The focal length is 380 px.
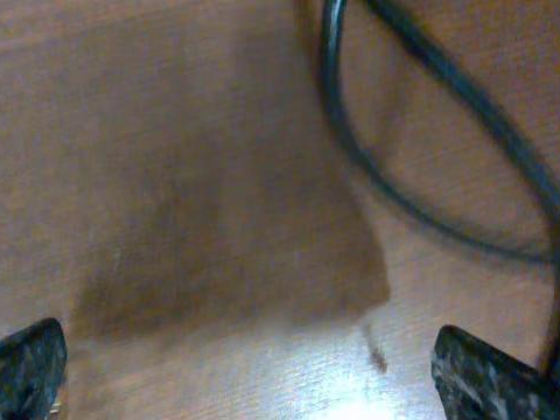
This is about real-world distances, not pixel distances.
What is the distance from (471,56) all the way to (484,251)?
0.187 feet

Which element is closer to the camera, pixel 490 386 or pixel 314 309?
pixel 490 386

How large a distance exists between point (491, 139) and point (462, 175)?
1.4cm

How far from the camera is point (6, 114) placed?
3.55 inches

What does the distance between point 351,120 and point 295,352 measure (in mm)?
67

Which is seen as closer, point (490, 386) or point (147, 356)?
point (490, 386)

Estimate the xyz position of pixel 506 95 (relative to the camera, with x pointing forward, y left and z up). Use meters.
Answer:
(0.116, -0.067, 0.034)

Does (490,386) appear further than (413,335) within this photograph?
No

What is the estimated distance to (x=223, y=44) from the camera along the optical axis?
0.327 feet

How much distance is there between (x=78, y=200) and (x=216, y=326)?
49 millimetres

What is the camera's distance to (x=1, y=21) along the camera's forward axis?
0.292 feet

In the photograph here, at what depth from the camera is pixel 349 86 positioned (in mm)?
107

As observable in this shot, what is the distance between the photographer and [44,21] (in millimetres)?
91

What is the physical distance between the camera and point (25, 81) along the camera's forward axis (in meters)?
0.091

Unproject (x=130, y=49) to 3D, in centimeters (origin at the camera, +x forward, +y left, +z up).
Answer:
(9.5, 3.9, 4.2)

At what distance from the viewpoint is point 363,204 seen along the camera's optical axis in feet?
0.357

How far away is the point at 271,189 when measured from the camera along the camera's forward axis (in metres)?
0.104

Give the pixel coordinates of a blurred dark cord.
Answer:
(489, 126)
